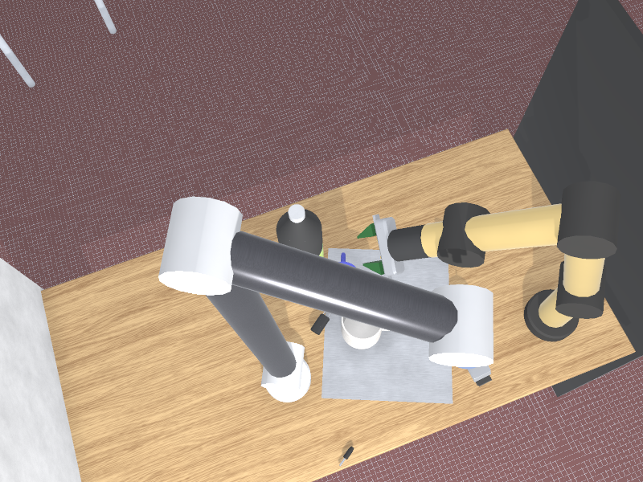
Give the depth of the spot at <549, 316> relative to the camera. roughly 1.30 m
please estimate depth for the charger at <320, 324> roughly 1.37 m
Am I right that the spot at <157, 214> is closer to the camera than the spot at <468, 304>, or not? nope
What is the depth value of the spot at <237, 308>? roughly 0.78 m
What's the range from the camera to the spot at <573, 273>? roughly 1.08 m
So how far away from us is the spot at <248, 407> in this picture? roughly 1.33 m
